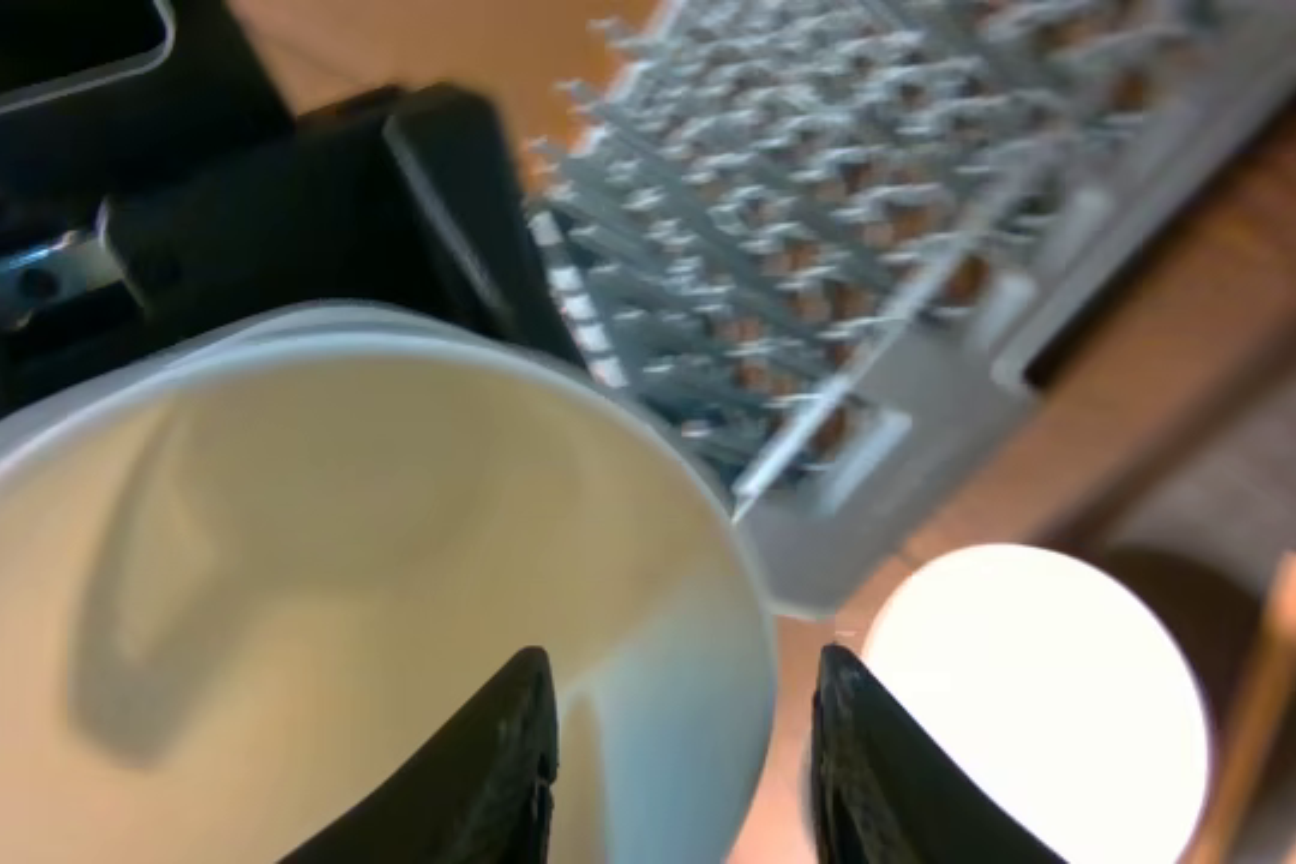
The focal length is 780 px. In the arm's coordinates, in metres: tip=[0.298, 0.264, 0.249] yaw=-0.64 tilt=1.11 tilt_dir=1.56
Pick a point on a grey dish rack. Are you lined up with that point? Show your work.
Grey dish rack: pixel (865, 181)
Spot straight below the gripper: (1282, 734)
Error right in the picture ~ -0.130 m
Error up in the picture ~ 0.298 m
Picture right, in the arm's axes = (cos(yaw), sin(yaw)) = (cos(-0.64), sin(-0.64)) = (0.802, -0.597)
Picture up, in the arm's axes = (-sin(yaw), cos(yaw)) = (0.597, 0.802)
Move = error right * picture right + error up * picture up = -0.130 * (0.802, -0.597) + 0.298 * (0.597, 0.802) = (0.074, 0.317) m
New position = tip + move = (0.298, 0.264) + (0.074, 0.317) = (0.372, 0.581) m
Length of the move = sqrt(0.074**2 + 0.317**2) = 0.326 m
Lined up (within 0.02 m)? 0.326 >= 0.02, so no
